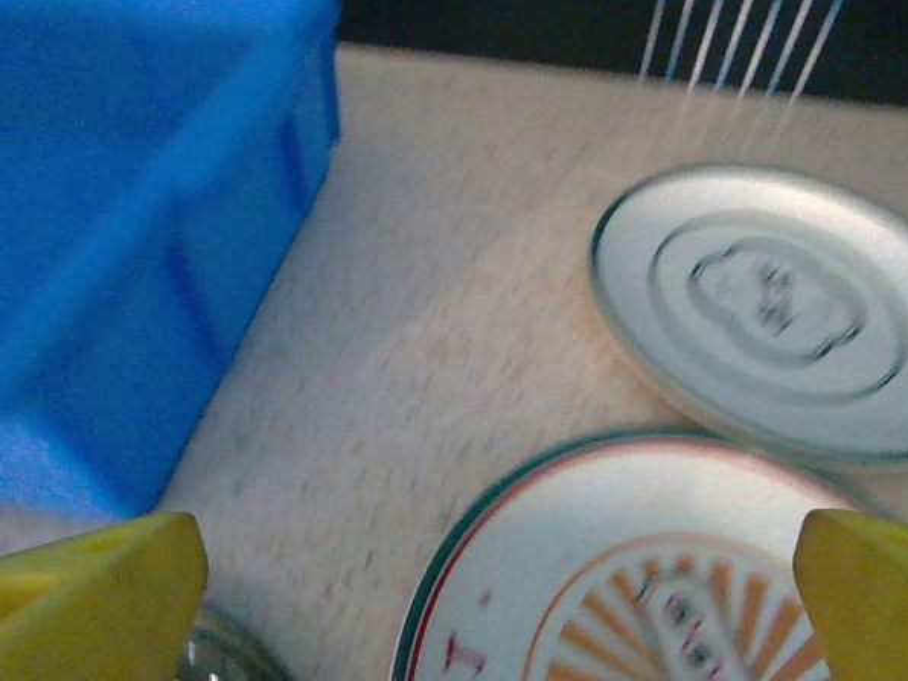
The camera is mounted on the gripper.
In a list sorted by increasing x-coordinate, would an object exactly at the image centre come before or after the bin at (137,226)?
after
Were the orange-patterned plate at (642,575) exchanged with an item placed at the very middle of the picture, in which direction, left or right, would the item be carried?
right
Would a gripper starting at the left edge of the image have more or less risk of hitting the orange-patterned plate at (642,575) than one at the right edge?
less
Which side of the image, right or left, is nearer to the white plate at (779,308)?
right
